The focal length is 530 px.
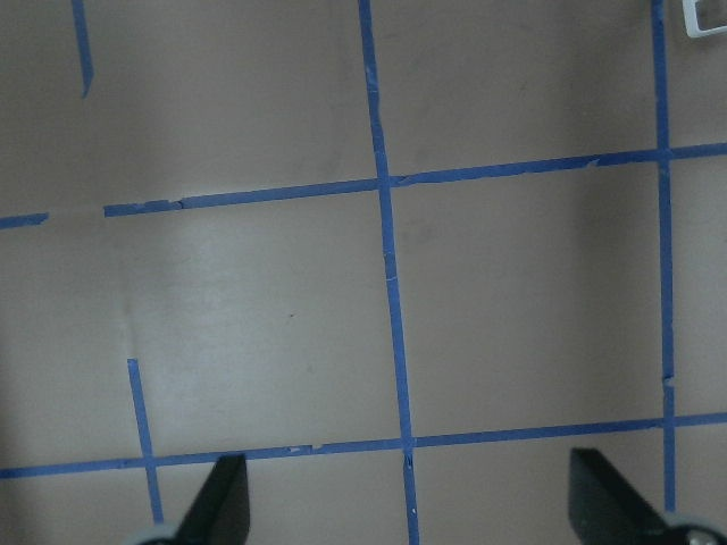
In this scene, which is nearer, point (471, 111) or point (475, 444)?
point (471, 111)

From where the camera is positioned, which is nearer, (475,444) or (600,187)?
(600,187)

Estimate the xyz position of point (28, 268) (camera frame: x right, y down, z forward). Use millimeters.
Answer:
(-310, -1, 476)

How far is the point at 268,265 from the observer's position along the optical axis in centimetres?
46.8

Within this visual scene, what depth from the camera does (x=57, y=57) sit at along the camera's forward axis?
448 millimetres

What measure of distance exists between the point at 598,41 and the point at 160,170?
15.18 inches

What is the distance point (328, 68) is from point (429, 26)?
3.56 inches

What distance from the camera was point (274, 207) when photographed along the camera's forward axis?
46.1 centimetres

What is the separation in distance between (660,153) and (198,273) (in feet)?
1.35

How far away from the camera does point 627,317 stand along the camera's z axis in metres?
0.46

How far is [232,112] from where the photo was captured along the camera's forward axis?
451 millimetres

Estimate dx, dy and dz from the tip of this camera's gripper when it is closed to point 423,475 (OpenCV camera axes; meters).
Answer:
(0.039, 0.133, 0.333)

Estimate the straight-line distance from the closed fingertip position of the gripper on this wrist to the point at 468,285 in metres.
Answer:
0.32

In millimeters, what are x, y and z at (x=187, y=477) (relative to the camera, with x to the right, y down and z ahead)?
(-173, 199, 500)

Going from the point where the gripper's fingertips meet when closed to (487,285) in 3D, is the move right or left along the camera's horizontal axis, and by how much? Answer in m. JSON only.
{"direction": "right", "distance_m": 0.093}

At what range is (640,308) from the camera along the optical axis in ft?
1.52

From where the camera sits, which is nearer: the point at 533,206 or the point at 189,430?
the point at 533,206

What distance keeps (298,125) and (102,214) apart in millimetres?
192

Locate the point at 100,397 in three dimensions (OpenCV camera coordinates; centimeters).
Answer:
(-25.2, 12.1, 49.1)

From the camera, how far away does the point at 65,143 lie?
459 millimetres

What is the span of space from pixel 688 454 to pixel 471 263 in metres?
0.27

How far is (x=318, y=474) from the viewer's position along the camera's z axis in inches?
19.51

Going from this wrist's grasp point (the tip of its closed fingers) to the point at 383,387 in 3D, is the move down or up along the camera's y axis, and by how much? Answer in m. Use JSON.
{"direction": "down", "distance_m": 0.049}

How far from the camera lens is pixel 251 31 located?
44.0 centimetres

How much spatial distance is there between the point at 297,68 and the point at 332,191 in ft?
0.35
